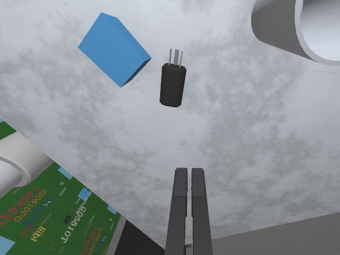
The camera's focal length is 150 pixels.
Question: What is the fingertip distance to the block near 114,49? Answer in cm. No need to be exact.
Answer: Something like 15 centimetres.

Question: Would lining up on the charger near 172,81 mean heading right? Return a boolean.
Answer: False

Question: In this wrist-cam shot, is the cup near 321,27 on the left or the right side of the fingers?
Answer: Pretty sure it's right.

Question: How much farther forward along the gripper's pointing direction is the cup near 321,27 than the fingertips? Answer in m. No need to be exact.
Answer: Something like 0.08 metres.

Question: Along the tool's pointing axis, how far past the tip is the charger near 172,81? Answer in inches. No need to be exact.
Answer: Looks like 4 inches.

